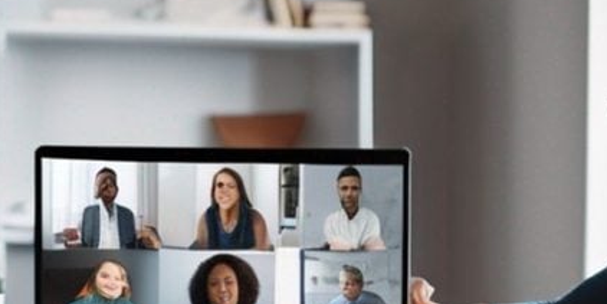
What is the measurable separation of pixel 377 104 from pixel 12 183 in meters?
1.03

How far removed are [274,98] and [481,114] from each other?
560 millimetres

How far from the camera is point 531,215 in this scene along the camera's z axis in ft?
11.3

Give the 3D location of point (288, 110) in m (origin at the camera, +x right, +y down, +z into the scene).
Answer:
(-0.04, -0.11, 3.79)

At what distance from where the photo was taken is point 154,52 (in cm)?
372

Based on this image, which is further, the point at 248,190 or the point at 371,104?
the point at 371,104

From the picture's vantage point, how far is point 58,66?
367cm

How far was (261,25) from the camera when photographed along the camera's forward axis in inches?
142

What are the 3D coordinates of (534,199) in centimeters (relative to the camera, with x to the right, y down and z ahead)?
(57, 12, 342)

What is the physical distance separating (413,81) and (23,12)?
1097mm

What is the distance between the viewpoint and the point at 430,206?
12.8ft

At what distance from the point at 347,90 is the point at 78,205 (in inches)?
69.6

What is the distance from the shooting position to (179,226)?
1.95 metres

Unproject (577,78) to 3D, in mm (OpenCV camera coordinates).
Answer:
(624, -167, 3197)

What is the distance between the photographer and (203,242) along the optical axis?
195cm

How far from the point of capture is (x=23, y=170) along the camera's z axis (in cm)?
362

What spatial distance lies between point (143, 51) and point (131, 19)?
10cm

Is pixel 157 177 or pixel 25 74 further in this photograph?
pixel 25 74

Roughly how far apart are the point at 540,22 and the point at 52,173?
1734 millimetres

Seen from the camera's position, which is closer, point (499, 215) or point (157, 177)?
point (157, 177)

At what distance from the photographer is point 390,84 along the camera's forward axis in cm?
387
